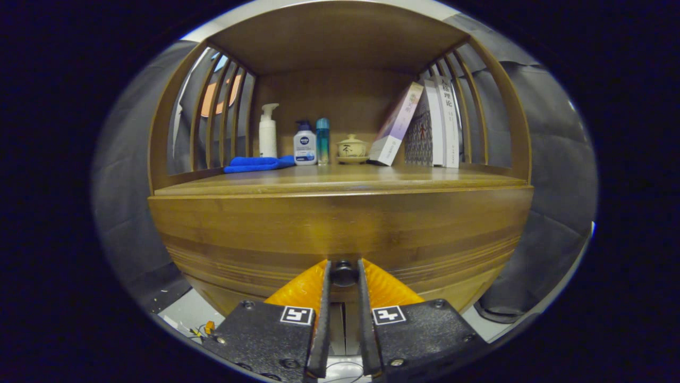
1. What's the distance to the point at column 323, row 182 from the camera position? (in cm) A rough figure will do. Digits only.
13
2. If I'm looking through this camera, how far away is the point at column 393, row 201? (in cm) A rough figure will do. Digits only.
13
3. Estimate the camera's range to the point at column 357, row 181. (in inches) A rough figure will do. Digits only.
5
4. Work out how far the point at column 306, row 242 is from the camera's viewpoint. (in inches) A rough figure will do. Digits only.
5
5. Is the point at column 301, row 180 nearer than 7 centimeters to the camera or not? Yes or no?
no
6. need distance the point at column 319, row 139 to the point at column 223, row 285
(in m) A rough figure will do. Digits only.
0.43
